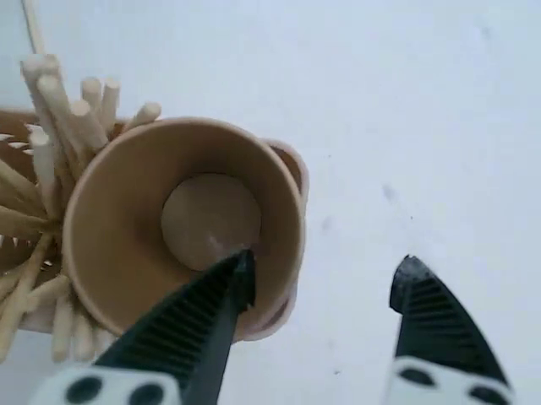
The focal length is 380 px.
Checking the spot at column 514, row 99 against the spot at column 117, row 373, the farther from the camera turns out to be the spot at column 514, row 99.
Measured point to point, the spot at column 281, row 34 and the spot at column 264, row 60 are 27 millimeters apart.
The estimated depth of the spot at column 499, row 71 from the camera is 335 millimeters.
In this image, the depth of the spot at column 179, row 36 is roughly 295 millimeters.
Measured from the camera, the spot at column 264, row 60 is 303 millimeters away.
